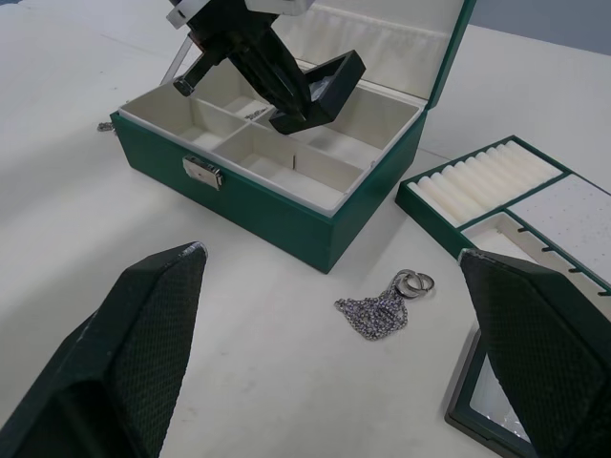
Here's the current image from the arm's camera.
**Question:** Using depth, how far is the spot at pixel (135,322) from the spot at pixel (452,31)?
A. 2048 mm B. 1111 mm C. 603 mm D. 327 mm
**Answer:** D

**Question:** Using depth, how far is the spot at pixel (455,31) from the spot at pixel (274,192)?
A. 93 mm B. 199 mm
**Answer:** B

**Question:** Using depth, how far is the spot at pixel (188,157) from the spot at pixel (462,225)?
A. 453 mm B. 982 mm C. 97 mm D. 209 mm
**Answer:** D

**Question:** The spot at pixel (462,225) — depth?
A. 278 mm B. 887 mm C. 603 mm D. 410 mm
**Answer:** A

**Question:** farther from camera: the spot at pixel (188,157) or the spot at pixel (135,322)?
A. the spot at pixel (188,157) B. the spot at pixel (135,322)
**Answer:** A

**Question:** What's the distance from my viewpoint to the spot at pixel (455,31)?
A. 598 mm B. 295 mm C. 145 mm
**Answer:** B

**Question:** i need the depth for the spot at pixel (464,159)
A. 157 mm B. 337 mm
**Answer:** B

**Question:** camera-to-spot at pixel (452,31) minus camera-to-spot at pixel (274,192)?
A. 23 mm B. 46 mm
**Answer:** B

